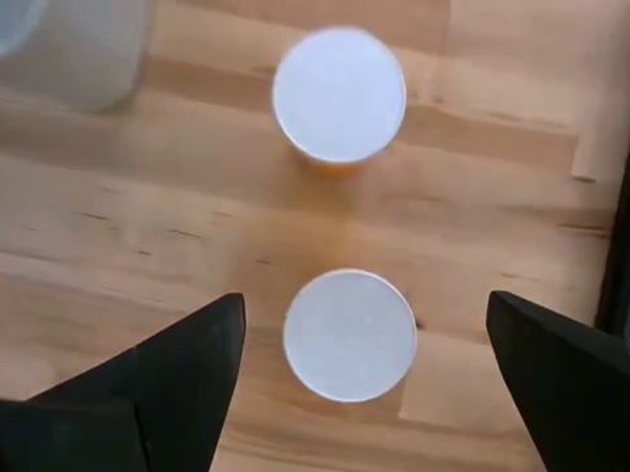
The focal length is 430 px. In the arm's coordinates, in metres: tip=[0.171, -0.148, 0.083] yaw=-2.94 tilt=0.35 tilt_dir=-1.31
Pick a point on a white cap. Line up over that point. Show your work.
White cap: at (351, 327)
Spot straight below the gripper: (366, 293)
Offset right in the picture ≈ -0.004 m
Offset up in the picture ≈ -0.010 m
Picture right, in the arm's axes = (cos(yaw), sin(yaw)) = (cos(-2.94), sin(-2.94)) = (-0.980, -0.200)
Picture up, in the arm's axes = (-sin(yaw), cos(yaw)) = (0.200, -0.980)
Move = offset right · picture right + offset up · picture up = -0.004 · (-0.980, -0.200) + (-0.010) · (0.200, -0.980) = (0.002, 0.011) m
Target = tip + move = (0.171, -0.148) + (0.002, 0.011) = (0.173, -0.137) m
Length of the move = √(0.002² + 0.011²) = 0.011 m
Lined up to begin with (within 0.02 m)? 0.011 < 0.02, so yes
